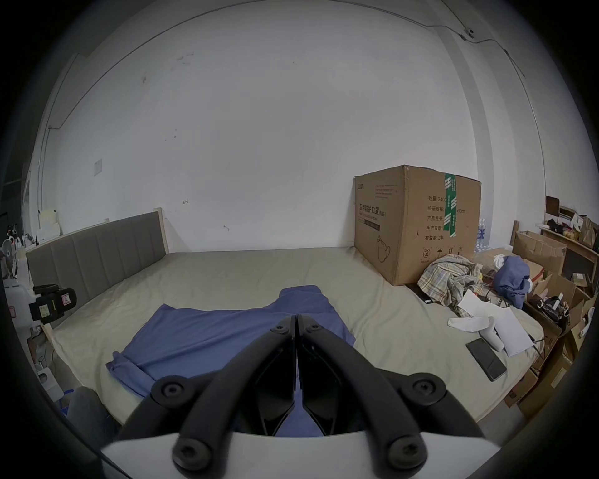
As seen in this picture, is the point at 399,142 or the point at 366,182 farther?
the point at 399,142

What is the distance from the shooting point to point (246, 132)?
3.384ft

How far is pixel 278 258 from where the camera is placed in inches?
40.59

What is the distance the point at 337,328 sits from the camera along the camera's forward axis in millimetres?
445

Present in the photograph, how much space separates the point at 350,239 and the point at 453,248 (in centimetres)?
71.4

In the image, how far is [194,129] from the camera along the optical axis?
1003mm

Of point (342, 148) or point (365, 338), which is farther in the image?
point (342, 148)

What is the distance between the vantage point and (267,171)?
1110 mm

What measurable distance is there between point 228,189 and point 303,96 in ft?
2.73

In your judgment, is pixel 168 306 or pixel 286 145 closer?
pixel 168 306

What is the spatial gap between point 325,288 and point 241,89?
1403 mm

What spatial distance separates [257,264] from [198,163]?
864mm

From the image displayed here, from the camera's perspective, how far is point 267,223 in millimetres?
1203

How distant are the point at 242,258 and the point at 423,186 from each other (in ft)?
3.35

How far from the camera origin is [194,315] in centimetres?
49.6

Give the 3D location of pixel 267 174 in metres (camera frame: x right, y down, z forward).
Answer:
(-0.213, -0.437, 1.117)

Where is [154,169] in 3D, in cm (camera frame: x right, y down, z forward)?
(-119.7, -58.0, 106.4)

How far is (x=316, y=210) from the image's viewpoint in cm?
118.4

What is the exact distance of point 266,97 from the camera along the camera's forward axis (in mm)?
958

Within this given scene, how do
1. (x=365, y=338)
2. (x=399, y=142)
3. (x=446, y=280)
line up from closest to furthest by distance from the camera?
(x=365, y=338) → (x=446, y=280) → (x=399, y=142)

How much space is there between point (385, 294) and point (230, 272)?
28.94 inches

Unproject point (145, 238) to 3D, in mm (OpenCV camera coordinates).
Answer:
(-1088, -14, 948)

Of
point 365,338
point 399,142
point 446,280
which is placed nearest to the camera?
point 365,338
